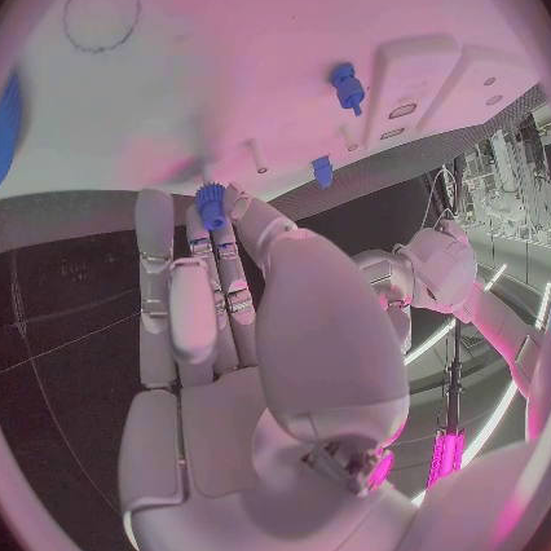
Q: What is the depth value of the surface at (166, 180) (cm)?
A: 10.5 cm.
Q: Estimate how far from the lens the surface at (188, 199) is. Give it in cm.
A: 15.9 cm.
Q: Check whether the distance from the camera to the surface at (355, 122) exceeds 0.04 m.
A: Yes.
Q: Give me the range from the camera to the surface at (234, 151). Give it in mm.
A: 109 mm.
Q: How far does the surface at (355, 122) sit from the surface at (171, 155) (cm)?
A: 13.7 cm.
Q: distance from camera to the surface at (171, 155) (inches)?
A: 3.3 in.
